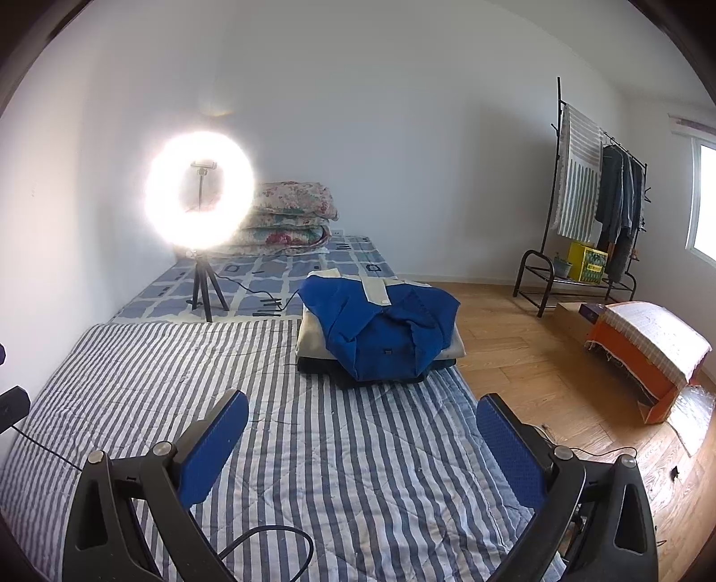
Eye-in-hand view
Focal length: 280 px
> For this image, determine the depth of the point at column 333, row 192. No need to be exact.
Roughly 1.6m.
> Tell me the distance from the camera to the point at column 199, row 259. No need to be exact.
0.6m, roughly.
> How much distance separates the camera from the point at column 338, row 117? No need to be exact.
Estimated at 1.3m.
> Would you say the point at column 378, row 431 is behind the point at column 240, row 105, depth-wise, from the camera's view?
No.
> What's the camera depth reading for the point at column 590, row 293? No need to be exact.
1.9m from the camera.
